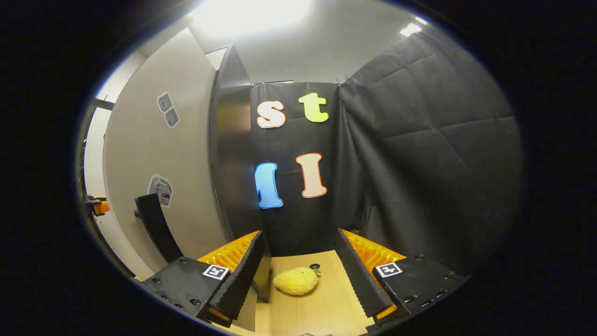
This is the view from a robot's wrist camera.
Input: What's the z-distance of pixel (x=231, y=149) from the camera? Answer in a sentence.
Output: The range from the camera to pixel (x=231, y=149) is 14.7 inches.
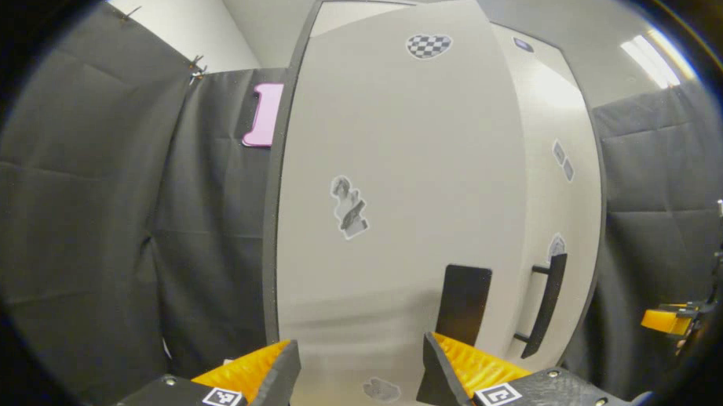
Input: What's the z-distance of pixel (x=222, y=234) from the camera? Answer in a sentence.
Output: The range from the camera to pixel (x=222, y=234) is 31.2 inches.
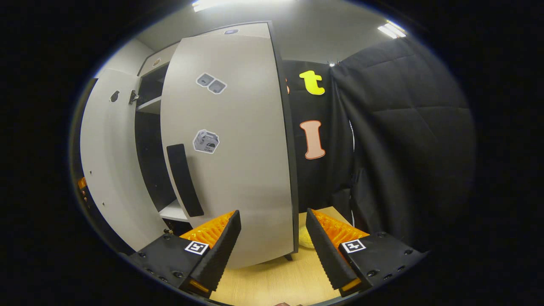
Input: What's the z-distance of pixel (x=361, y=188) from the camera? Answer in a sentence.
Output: The range from the camera to pixel (x=361, y=188) is 33.4 inches.
